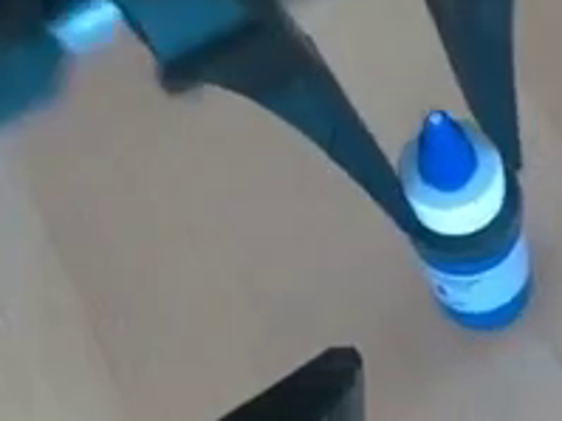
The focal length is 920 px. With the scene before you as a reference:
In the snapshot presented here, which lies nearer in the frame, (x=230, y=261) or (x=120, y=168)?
(x=230, y=261)

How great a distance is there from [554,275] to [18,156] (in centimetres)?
22.1

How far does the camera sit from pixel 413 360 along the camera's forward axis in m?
0.32

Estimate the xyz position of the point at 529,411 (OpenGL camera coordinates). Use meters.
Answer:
(0.083, -0.068, -0.297)

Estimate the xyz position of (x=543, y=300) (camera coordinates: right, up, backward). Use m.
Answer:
(0.092, -0.032, -0.311)

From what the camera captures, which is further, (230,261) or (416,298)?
(230,261)

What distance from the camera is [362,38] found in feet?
1.24

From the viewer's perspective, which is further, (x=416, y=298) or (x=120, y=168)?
(x=120, y=168)

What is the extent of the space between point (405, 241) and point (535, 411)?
79 mm

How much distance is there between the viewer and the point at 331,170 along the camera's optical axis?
356 mm

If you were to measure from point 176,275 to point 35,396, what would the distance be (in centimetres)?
6.6

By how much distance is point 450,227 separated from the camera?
9.44 inches

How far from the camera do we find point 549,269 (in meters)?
0.32

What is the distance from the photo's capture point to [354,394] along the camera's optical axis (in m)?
0.10

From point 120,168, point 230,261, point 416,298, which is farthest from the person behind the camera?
point 120,168

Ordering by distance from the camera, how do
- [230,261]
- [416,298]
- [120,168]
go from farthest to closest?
1. [120,168]
2. [230,261]
3. [416,298]

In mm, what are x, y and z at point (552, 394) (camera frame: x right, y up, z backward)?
(91, -62, -297)

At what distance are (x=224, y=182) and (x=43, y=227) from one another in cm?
7.3

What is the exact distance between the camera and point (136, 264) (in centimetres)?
36.3

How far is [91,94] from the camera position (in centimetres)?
40.2

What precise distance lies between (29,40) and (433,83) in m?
0.20

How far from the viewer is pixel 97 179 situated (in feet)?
1.26

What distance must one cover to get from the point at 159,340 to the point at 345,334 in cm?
6.9
